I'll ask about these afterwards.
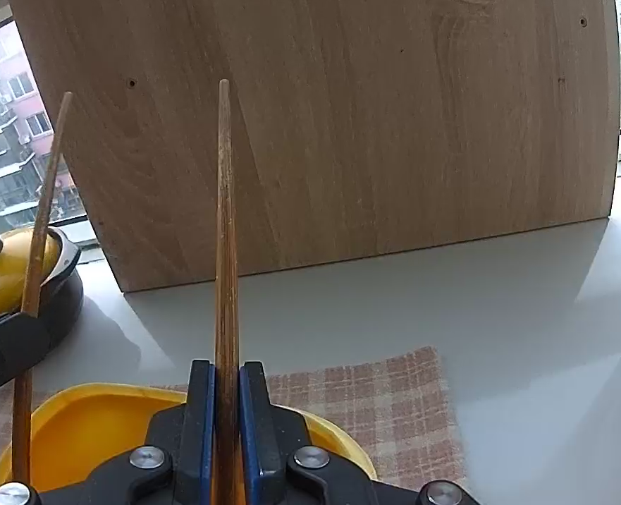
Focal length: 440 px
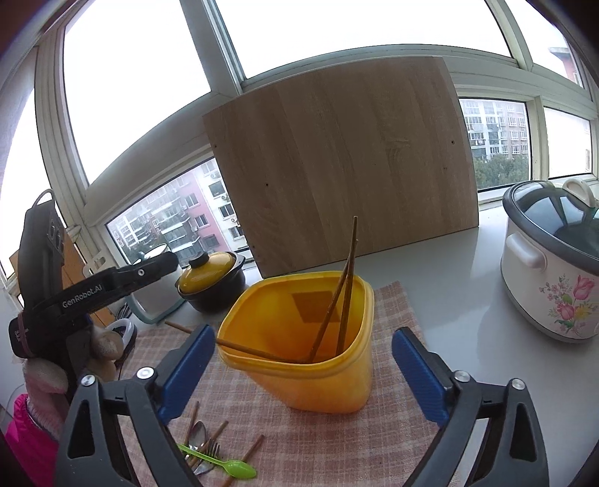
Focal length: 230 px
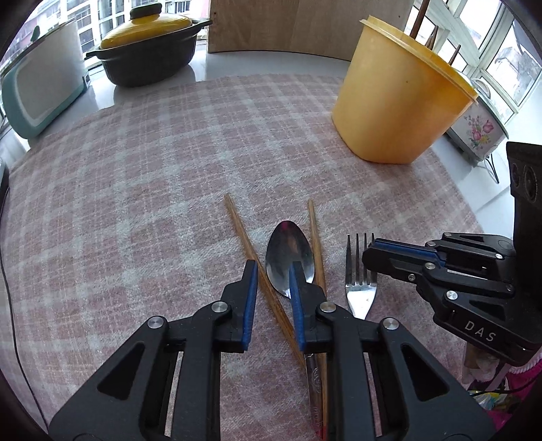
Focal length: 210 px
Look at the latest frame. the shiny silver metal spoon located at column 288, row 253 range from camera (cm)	13.9
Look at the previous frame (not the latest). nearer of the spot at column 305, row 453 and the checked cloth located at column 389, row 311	spot at column 305, row 453
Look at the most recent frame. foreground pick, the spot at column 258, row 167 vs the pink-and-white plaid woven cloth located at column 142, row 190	pink-and-white plaid woven cloth located at column 142, row 190
